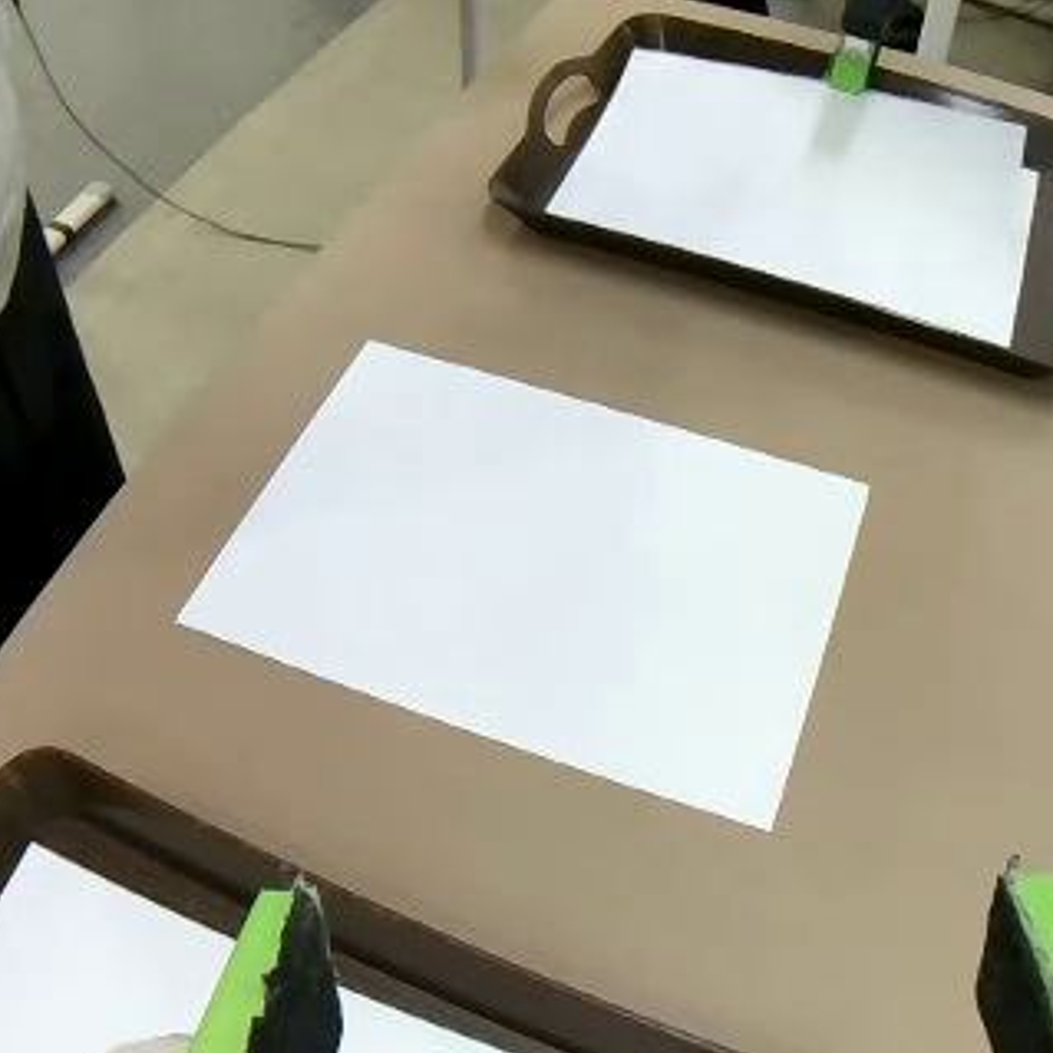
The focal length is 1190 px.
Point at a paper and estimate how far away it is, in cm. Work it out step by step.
Position in the image: (579, 582)
Edge pixels: (269, 483), (819, 659)
Span in pixels = sqrt((819 - 269)**2 + (659 - 483)**2) = 577 px
Real span ~ 29.3 cm
Depth = focal length * real span / span in pixels = 1190 * 29.3 / 577 = 60.4 cm
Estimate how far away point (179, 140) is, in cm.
219.5
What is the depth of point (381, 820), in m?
0.50
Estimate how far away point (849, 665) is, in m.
0.56
